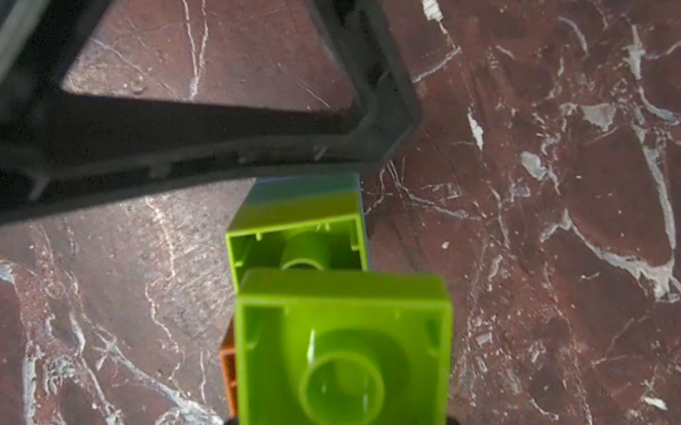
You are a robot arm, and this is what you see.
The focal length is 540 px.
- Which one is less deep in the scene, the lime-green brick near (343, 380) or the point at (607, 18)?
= lime-green brick near (343, 380)
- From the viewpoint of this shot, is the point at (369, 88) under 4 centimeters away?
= Nope
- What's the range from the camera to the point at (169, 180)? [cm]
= 7.7
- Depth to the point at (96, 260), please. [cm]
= 23.7
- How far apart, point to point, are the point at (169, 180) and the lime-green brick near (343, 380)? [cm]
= 3.9
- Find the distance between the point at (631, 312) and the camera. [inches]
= 9.5
